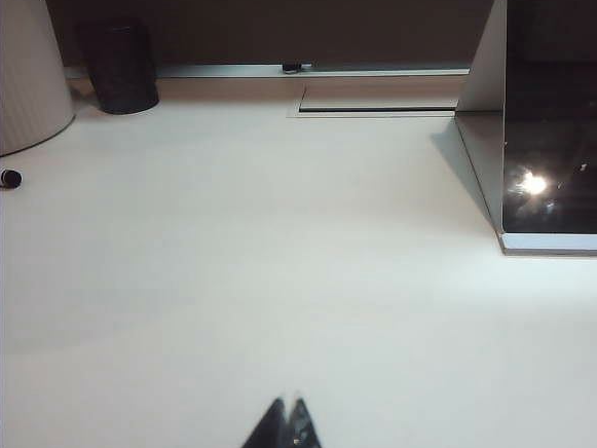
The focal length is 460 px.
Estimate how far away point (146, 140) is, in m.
0.51
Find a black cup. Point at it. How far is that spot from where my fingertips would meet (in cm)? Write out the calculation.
Where the fingertips would meet: at (293, 414), depth ≈ 21.8 cm
Black cup: at (115, 46), depth ≈ 52.6 cm
Ahead = object depth − fingertip depth = 52.6 − 21.8 = 30.8 cm
Right of the fingertips ≈ -22.7 cm
Down from the fingertips ≈ -29.5 cm
Distance = √(ahead² + right² + down²) = √(30.8² + (-22.7)² + (-29.5)²) = 48.3 cm
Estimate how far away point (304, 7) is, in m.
0.60
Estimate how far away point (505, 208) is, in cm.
34.6
